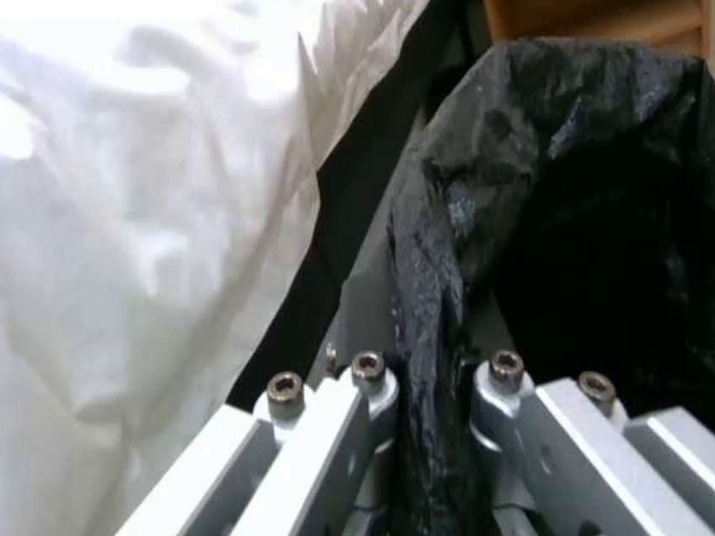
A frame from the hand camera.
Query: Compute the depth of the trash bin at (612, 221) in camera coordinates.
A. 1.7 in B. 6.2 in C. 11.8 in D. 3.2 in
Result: B.
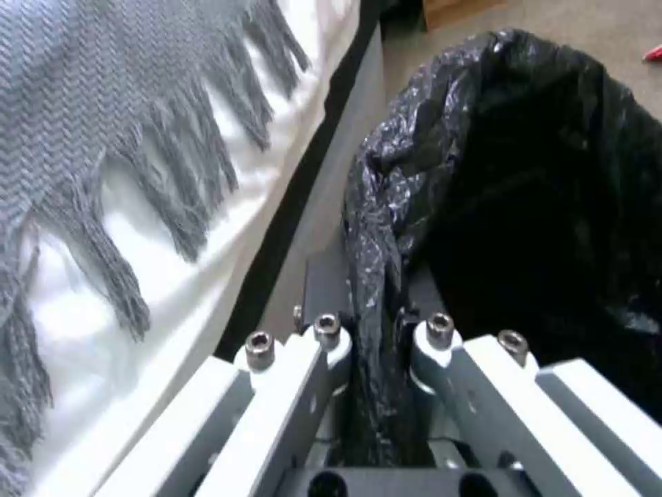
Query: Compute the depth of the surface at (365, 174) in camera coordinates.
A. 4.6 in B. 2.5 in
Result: A.
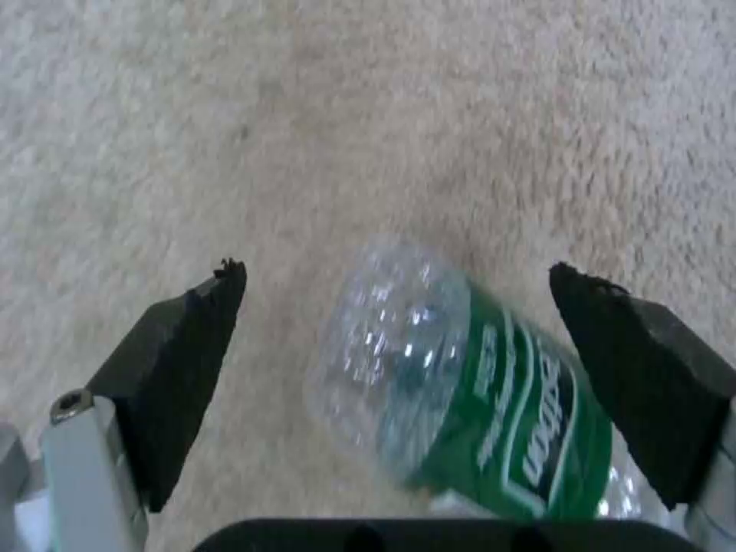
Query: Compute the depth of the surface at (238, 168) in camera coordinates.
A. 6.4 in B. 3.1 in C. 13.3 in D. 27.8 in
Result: A.
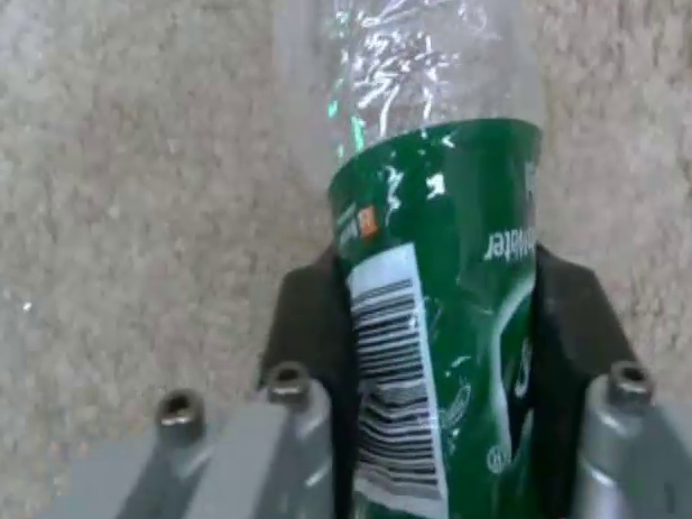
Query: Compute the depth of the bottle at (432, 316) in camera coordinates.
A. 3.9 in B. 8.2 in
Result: A.
